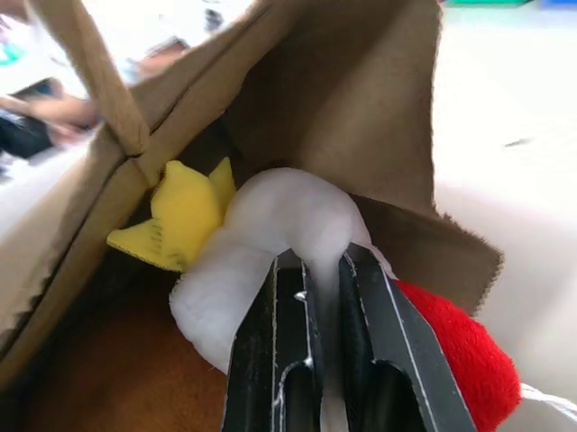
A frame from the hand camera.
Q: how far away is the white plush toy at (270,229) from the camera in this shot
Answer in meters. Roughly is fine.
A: 0.10
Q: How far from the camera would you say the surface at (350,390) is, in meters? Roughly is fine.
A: 0.07
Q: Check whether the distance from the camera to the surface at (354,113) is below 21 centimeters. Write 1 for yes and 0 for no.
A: 1
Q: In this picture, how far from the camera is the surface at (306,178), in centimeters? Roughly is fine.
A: 10
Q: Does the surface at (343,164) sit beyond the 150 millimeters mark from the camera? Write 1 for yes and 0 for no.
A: 0
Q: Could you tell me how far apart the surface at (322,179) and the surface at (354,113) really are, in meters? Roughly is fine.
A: 0.02
